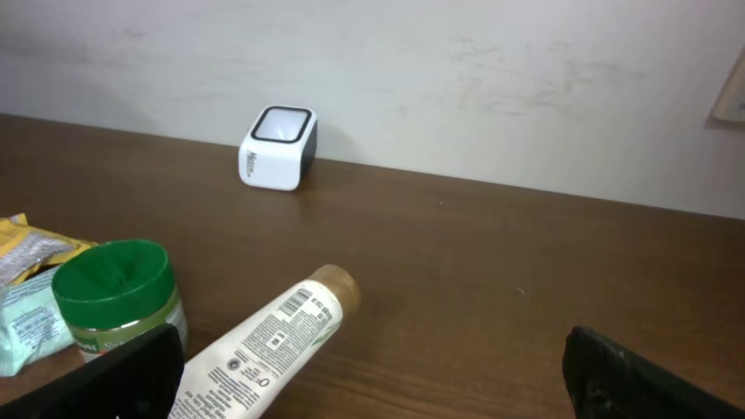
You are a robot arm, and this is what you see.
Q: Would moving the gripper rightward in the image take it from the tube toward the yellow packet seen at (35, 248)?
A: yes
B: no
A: B: no
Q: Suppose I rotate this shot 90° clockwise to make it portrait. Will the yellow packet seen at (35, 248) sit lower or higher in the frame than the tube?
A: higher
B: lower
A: A: higher
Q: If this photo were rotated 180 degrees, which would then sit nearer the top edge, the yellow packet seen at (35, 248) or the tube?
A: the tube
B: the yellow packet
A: A: the tube
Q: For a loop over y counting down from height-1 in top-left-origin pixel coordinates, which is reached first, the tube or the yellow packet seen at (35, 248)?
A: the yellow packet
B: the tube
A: B: the tube
